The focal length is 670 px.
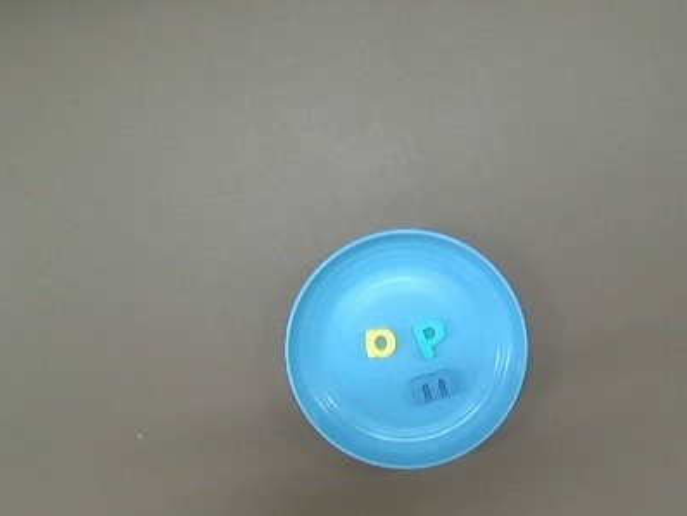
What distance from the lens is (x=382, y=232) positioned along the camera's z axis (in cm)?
56.3

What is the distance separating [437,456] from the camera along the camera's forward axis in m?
0.542

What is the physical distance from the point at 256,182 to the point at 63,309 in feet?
0.653

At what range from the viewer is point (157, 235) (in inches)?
22.47

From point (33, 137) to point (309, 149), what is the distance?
23.1cm

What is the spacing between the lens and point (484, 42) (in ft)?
1.832

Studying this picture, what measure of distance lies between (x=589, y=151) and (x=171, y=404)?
1.351 feet

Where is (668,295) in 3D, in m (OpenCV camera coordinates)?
(0.274, 0.032, 0.554)

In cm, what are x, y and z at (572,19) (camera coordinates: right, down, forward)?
(18.5, -19.2, 55.5)

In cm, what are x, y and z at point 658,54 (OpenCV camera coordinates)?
(25.7, -16.5, 55.3)

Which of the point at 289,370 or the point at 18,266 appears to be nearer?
the point at 289,370

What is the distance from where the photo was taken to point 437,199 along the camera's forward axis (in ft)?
1.841

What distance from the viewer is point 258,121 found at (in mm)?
566

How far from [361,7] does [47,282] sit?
13.70 inches

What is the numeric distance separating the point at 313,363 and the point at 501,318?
0.524 feet

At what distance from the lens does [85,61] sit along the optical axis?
0.572m

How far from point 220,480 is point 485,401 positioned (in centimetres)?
24.0

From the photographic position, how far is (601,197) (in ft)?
1.823

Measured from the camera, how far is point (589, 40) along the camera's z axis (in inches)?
21.85
